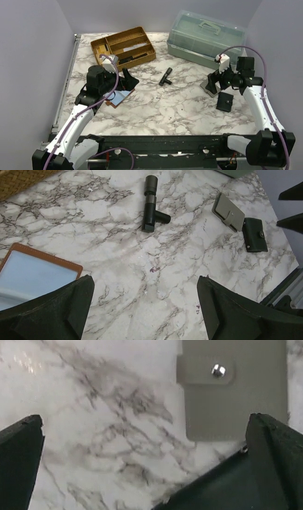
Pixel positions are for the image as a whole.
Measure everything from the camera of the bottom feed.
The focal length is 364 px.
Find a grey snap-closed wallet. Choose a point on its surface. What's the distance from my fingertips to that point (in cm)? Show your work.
Where the fingertips would meet: pixel (146, 423), depth ≈ 14.9 cm
Grey snap-closed wallet: pixel (234, 351), depth ≈ 26.7 cm
Ahead = object depth - fingertip depth = 26.7 - 14.9 = 11.8 cm
Right of the fingertips ≈ 6.0 cm
Down from the fingertips ≈ -3.7 cm
Total distance = √(ahead² + right² + down²) = √(11.8² + 6.0² + (-3.7)²) = 13.7 cm
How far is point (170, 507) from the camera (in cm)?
27.5
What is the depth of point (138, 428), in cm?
29.0
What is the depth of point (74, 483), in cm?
29.4
